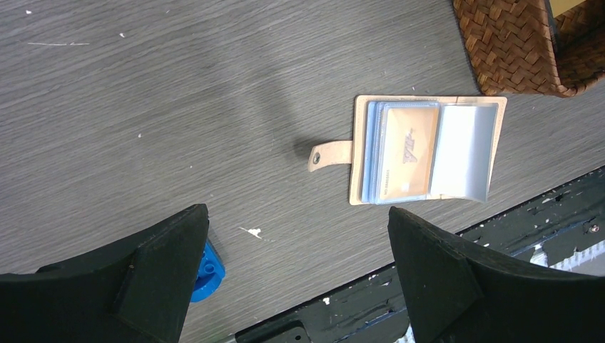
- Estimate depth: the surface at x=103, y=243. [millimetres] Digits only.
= 260
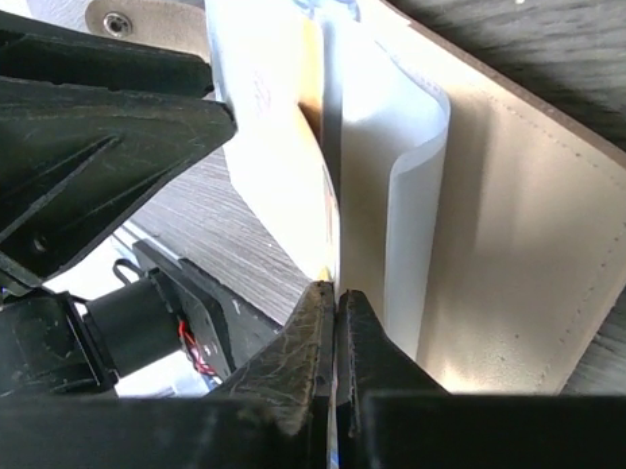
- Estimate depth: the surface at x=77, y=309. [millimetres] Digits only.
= 432
